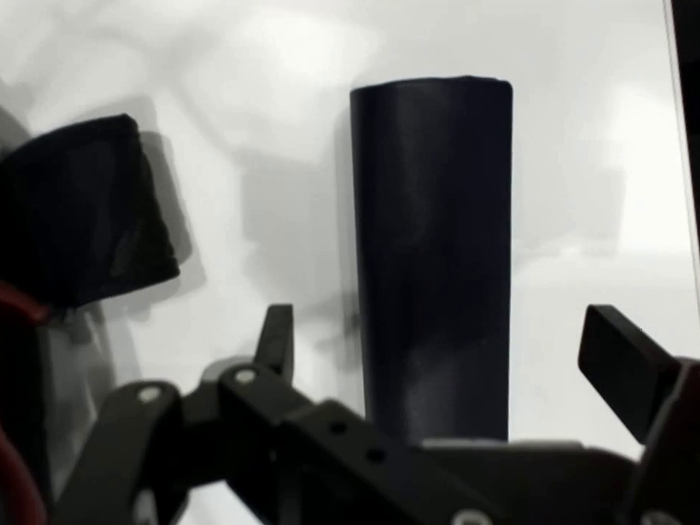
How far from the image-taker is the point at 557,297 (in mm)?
232

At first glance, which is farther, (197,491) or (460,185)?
(197,491)

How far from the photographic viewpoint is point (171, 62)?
0.733 feet

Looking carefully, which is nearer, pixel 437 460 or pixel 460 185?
pixel 437 460

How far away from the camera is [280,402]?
0.104 m

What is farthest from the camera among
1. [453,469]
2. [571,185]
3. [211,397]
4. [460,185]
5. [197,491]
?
[197,491]

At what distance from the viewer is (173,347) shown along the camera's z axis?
0.823ft

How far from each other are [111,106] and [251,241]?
0.275ft

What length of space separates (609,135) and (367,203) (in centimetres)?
10.2

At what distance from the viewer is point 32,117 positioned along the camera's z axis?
232 mm

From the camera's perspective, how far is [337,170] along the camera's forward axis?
8.98 inches

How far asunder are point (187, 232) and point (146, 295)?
0.122 ft

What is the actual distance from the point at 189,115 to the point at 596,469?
0.201 m

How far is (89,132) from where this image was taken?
0.195m

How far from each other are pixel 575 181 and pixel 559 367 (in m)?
0.081

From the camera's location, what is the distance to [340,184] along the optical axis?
22.9cm

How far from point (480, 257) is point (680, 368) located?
8.5 cm

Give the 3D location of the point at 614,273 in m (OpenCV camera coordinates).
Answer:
(0.111, 0.004, 0.228)

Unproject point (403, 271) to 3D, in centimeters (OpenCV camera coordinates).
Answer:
(2.0, 0.3, 20.0)

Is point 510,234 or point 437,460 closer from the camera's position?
point 437,460

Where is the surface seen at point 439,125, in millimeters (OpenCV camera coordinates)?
(31, -48, 190)

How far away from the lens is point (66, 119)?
0.231 metres

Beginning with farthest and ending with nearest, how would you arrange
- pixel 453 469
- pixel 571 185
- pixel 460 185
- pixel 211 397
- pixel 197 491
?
pixel 197 491, pixel 571 185, pixel 460 185, pixel 211 397, pixel 453 469
